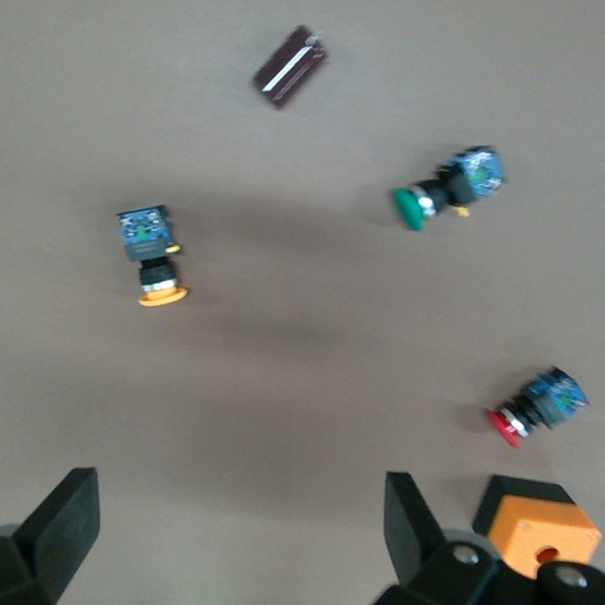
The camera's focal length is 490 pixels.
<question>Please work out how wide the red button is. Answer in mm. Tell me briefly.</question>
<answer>Best guess: 42 mm.</answer>
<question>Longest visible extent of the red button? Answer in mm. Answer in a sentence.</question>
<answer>I make the red button about 80 mm.</answer>
